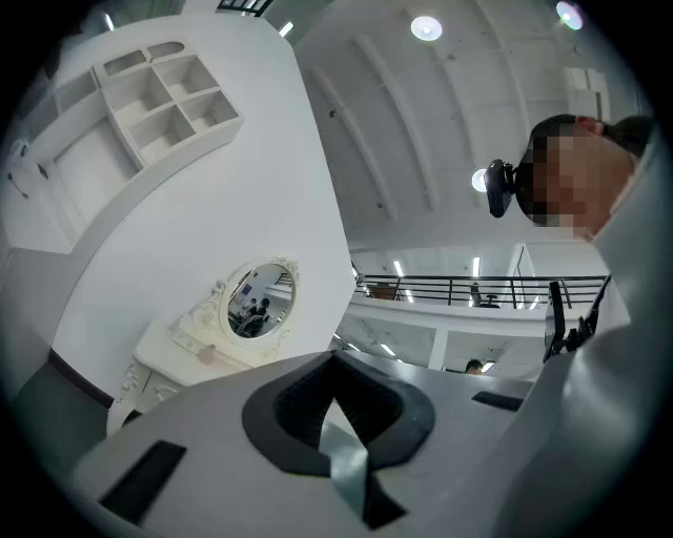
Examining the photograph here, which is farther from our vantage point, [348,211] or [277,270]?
[348,211]

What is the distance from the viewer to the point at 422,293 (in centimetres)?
366.6

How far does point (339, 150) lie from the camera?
14.850 feet

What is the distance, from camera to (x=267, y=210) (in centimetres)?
109.3

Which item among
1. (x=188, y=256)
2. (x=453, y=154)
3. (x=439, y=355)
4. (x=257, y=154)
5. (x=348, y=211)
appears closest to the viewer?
(x=188, y=256)

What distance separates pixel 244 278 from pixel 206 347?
0.470 meters

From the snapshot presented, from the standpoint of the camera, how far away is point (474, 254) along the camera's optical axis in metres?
4.460

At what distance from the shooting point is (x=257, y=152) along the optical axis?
99.4 cm

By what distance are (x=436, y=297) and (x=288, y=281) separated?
3553mm

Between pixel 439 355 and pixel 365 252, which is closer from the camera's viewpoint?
pixel 439 355

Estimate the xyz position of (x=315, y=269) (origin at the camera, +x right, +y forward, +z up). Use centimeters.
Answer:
(-18.7, 144.6, -0.9)

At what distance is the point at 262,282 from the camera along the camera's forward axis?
1.061 meters

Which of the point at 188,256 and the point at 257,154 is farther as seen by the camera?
the point at 257,154

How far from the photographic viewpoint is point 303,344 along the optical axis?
1.284 metres

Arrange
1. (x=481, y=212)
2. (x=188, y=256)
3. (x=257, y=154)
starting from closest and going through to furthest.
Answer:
(x=188, y=256) < (x=257, y=154) < (x=481, y=212)

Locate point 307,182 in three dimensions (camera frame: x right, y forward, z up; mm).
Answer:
(-270, 1376, 812)

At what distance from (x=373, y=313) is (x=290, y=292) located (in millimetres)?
2843

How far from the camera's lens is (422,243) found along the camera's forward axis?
16.459 feet

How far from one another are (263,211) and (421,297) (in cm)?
379.0

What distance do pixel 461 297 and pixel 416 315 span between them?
1319mm

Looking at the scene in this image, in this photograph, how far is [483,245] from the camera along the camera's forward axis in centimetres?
406.4

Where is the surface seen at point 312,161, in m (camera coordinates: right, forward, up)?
(-0.238, 1.425, 1.089)

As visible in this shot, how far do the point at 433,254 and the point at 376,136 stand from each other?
437.0cm
